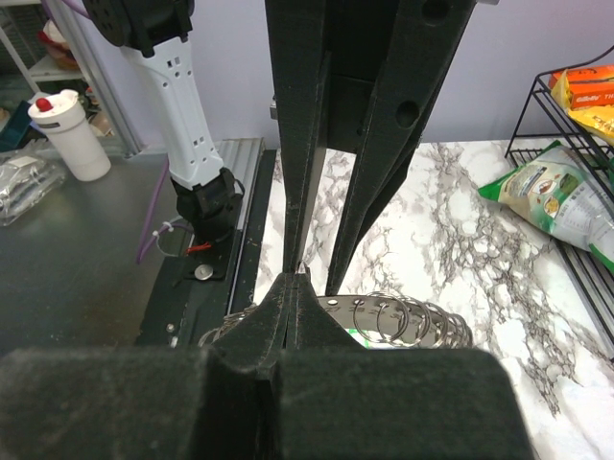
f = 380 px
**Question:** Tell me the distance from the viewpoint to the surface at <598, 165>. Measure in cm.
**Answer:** Roughly 51.1 cm.

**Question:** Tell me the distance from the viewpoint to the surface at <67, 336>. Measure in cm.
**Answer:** Roughly 54.9 cm.

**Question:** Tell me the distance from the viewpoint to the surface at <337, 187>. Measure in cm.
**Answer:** Roughly 73.2 cm.

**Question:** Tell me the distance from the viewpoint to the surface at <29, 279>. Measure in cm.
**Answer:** Roughly 62.9 cm.

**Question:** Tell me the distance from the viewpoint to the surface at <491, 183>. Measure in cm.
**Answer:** Roughly 64.0 cm.

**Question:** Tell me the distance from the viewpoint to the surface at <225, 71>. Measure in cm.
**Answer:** Roughly 75.1 cm.

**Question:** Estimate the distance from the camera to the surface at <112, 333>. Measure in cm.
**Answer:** That's 54.8 cm.

